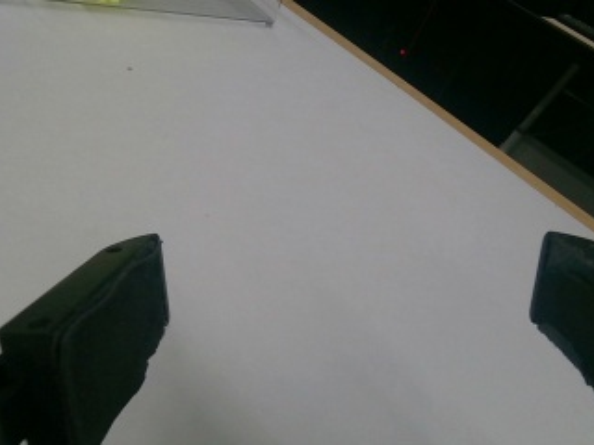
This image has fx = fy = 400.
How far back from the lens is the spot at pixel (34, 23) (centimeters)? approximately 26.2 cm
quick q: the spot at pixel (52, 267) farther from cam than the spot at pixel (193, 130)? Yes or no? no
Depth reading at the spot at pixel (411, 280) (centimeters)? approximately 21.6 cm
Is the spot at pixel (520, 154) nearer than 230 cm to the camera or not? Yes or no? yes
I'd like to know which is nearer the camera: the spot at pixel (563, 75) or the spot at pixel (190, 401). the spot at pixel (190, 401)
